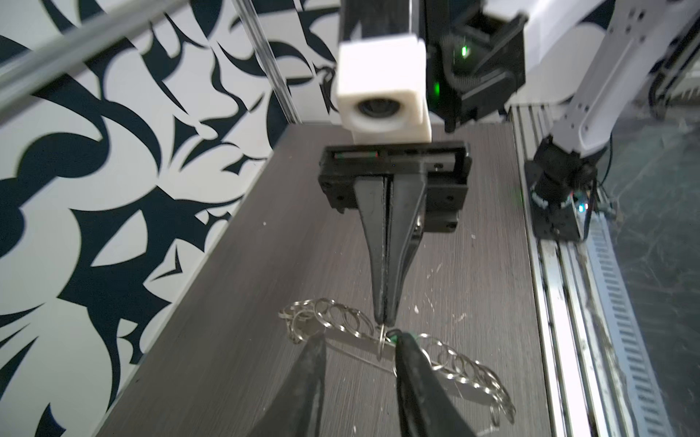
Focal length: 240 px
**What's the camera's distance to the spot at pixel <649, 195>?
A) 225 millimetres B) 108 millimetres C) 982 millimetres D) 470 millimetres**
D

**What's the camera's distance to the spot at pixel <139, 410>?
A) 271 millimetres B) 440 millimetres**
B

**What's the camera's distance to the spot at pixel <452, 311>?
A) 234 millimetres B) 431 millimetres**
B

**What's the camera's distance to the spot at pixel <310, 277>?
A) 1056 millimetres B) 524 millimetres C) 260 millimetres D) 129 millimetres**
B

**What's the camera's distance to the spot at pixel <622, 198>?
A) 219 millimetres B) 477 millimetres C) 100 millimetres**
B

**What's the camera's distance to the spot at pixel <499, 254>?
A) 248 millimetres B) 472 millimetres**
B

